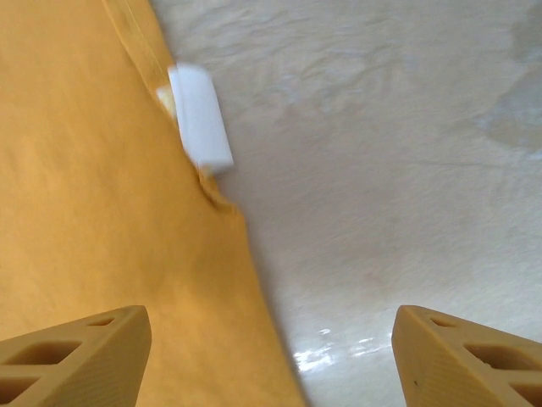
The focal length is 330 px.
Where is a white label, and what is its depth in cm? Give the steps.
Pixel: (199, 119)
Edges: (185, 64), (212, 172)
Size in pixels = sqrt((212 - 185)**2 + (172 - 64)**2) = 111 px
Real size ~ 3.7 cm
Distance from the camera = focal length * real size / size in pixels = 330 * 3.7 / 111 = 11.0 cm
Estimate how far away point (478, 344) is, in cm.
6.7
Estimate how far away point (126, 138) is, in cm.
11.5
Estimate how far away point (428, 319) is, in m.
0.078
